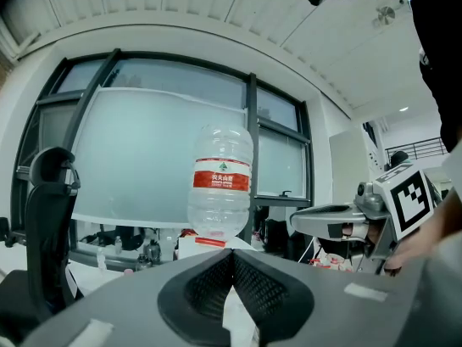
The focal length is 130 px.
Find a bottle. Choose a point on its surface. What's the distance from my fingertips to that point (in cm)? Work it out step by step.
Where the fingertips would meet: at (238, 248), depth ≈ 11.0 cm
Bottle: at (218, 201), depth ≈ 39.2 cm
Forward = object depth − fingertip depth = 39.2 − 11.0 = 28.2 cm
Right of the fingertips ≈ -4.4 cm
Down from the fingertips ≈ -1.8 cm
Total distance = √(forward² + right² + down²) = √(28.2² + (-4.4)² + (-1.8)²) = 28.6 cm
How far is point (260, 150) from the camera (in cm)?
123.8
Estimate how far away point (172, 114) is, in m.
0.96
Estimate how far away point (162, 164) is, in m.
0.92
